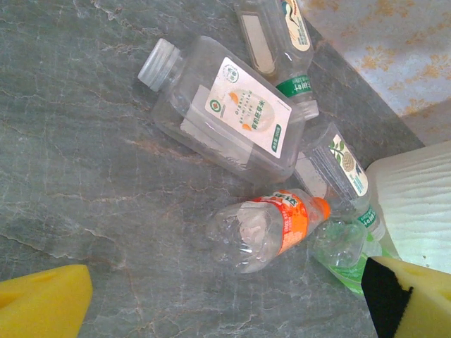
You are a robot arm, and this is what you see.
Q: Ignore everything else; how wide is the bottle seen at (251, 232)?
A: About 52 millimetres.
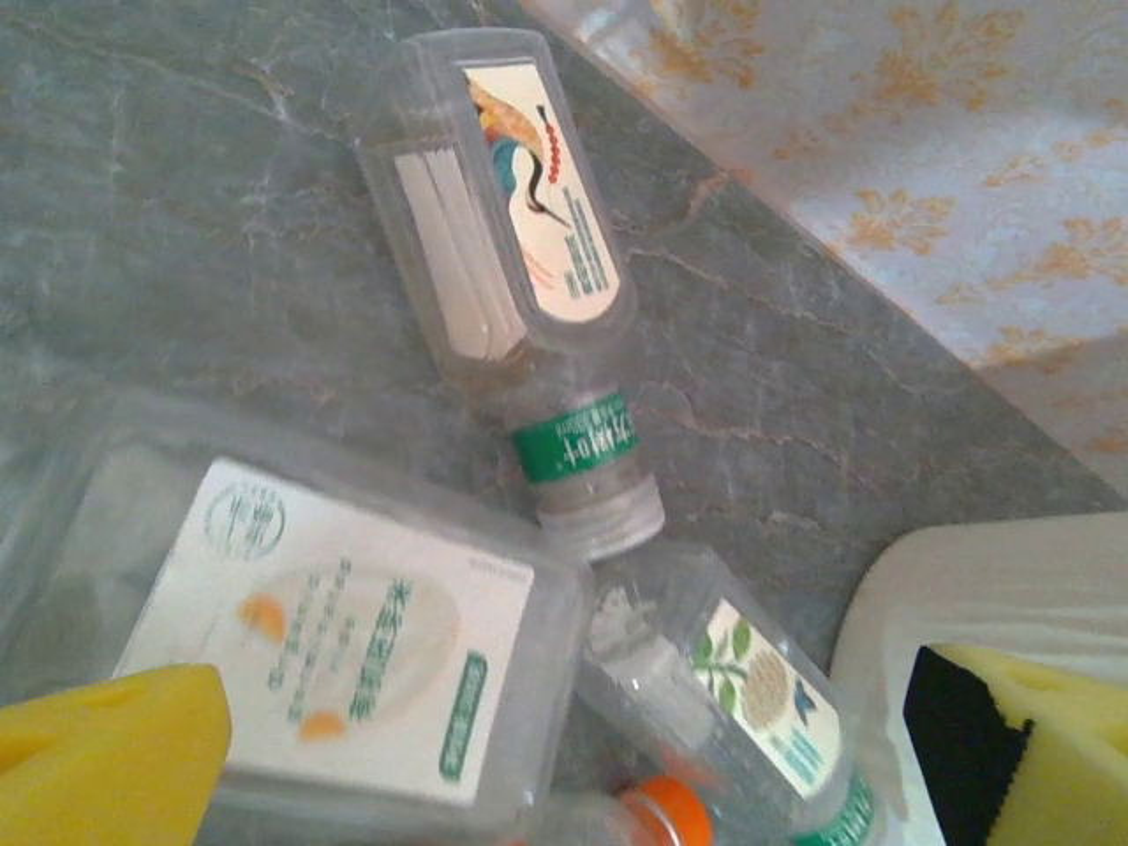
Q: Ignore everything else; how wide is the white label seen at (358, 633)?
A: About 60 millimetres.
